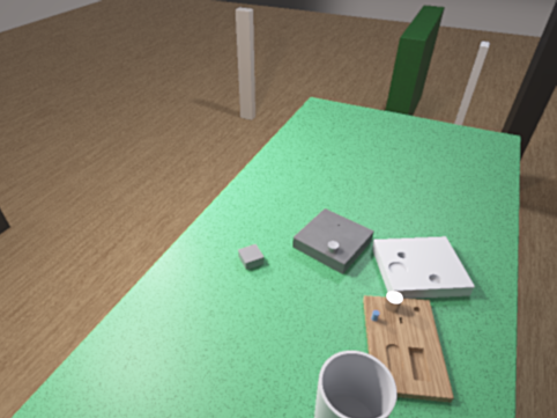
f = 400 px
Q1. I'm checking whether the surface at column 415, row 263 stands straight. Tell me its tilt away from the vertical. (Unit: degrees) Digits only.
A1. 90

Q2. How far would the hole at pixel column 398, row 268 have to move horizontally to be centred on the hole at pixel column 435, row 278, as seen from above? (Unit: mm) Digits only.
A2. 62

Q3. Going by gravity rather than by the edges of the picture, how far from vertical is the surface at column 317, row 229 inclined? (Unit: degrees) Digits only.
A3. 90

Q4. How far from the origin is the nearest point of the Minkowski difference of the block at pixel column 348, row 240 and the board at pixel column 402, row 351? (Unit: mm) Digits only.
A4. 62

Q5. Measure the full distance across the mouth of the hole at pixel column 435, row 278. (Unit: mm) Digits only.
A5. 22

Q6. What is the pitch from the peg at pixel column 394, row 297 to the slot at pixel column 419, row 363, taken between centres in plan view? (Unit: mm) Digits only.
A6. 102

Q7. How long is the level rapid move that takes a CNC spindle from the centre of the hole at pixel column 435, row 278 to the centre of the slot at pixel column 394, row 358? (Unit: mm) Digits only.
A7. 174

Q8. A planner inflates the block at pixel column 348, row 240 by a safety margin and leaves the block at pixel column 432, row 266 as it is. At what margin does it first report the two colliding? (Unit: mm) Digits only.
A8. 10

